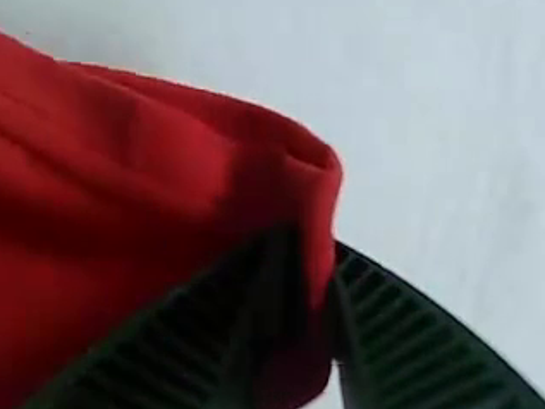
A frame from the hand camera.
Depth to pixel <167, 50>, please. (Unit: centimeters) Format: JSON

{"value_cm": 18.0}

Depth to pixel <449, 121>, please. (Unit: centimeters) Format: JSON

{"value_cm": 19.0}

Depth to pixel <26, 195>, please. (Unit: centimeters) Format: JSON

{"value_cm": 15.4}

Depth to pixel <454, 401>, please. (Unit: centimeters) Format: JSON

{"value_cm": 9.2}

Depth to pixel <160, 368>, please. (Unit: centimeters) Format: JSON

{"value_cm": 10.1}

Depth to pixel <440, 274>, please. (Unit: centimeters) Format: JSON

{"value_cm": 18.5}

